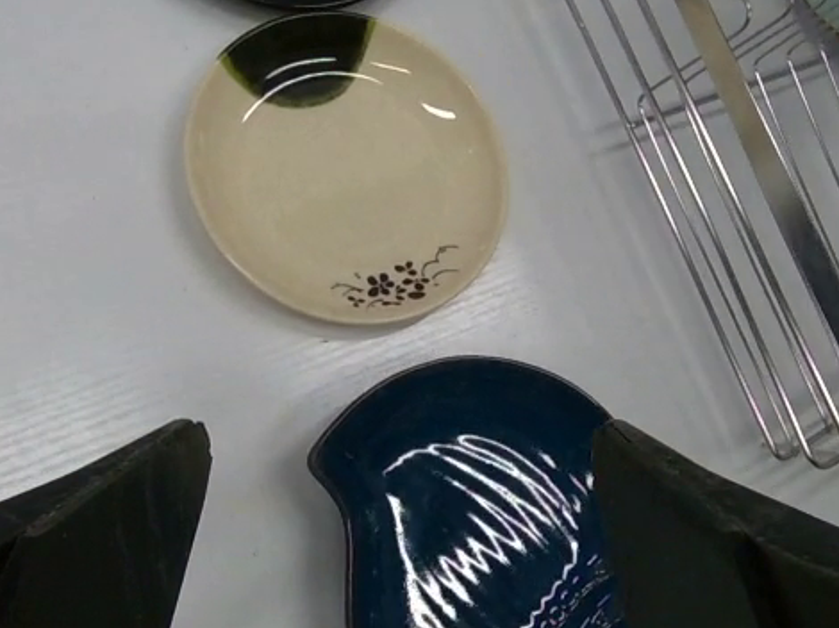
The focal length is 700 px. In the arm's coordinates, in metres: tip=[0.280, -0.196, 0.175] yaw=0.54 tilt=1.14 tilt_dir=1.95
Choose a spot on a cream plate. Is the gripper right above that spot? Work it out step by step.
Cream plate: at (345, 166)
Going straight down, the gripper lands at: (291, 469)
Gap right in the image ≈ 0.020 m
Gap up in the image ≈ 0.142 m
Image right, in the arm's axes = (cos(yaw), sin(yaw)) = (cos(0.54), sin(0.54)) = (0.858, 0.514)
Image up, in the arm's axes = (-sin(yaw), cos(yaw)) = (-0.514, 0.858)
Move = gap right × image right + gap up × image up = 0.020 × (0.858, 0.514) + 0.142 × (-0.514, 0.858) = (-0.056, 0.132) m
Goal = tip + move = (0.280, -0.196) + (-0.056, 0.132) = (0.224, -0.064) m
Length of the move = √((-0.056)² + 0.132²) = 0.143 m
Lined up (within 0.02 m)? 0.143 ≥ 0.02, so no
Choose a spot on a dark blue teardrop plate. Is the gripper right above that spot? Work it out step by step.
Dark blue teardrop plate: at (466, 557)
Going straight down, the gripper lands at: (291, 469)
Gap right in the image ≈ 0.074 m
Gap up in the image ≈ -0.038 m
Image right, in the arm's axes = (cos(yaw), sin(yaw)) = (cos(0.54), sin(0.54)) = (0.858, 0.514)
Image up, in the arm's axes = (-sin(yaw), cos(yaw)) = (-0.514, 0.858)
Move = gap right × image right + gap up × image up = 0.074 × (0.858, 0.514) + (-0.038) × (-0.514, 0.858) = (0.083, 0.005) m
Goal = tip + move = (0.280, -0.196) + (0.083, 0.005) = (0.363, -0.191) m
Length of the move = √(0.083² + 0.005²) = 0.083 m
Lined up (within 0.02 m)? 0.083 ≥ 0.02, so no
